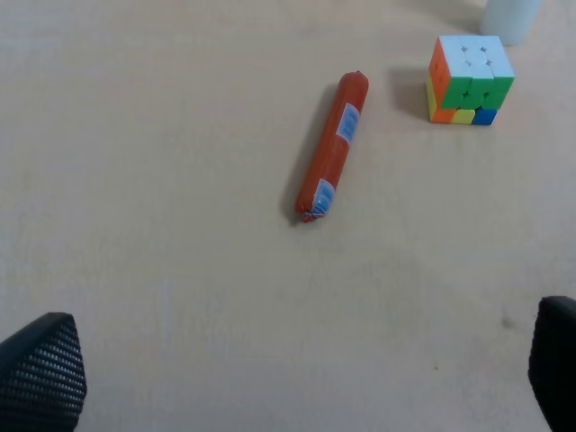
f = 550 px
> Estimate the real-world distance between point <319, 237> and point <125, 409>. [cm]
Roughly 18.0 cm in a straight line.
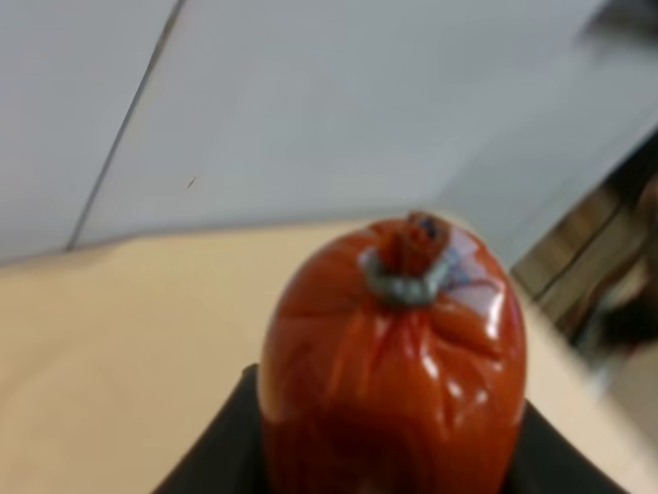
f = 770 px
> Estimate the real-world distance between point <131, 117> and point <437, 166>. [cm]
Roughly 38.5 cm in a straight line.
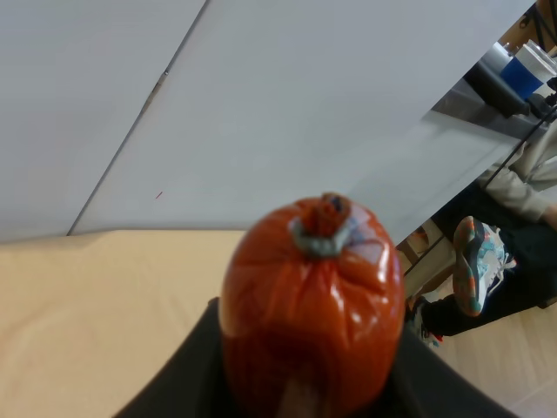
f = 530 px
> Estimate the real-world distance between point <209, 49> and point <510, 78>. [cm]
Roughly 71.9 cm in a straight line.
